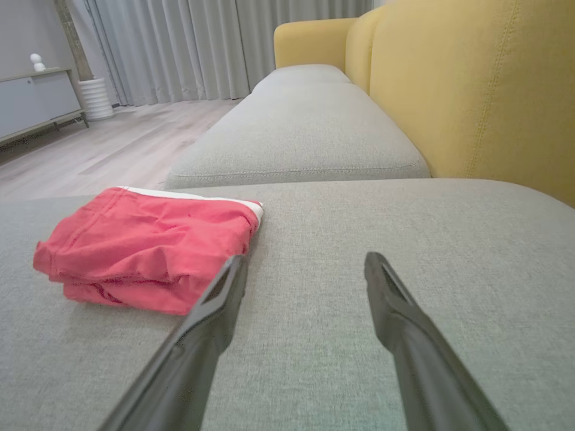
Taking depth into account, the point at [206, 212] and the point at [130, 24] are 409 centimeters apart.
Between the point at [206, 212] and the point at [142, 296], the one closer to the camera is the point at [142, 296].
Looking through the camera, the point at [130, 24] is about 339 centimeters away.
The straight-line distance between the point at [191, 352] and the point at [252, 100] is 118 centimeters.
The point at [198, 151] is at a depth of 67 centimeters.
